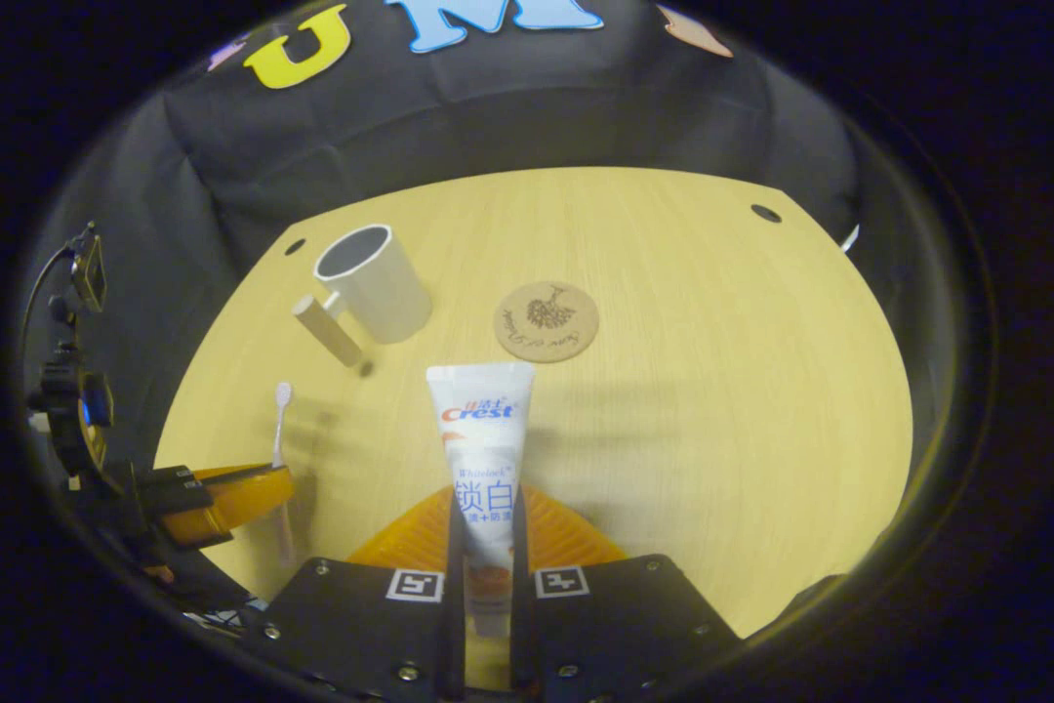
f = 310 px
Question: In this image, is the round coaster at pixel (547, 313) narrower than 0.1 m? Reply YES or NO.
Answer: YES

Question: depth of the cup at pixel (364, 269)
Tell me briefly.
Answer: 0.196 m.

Question: Between the pale wooden handle at pixel (312, 315) and the toothpaste at pixel (481, 392), what's the distance? Tell me briefly.
Answer: Around 0.136 m.

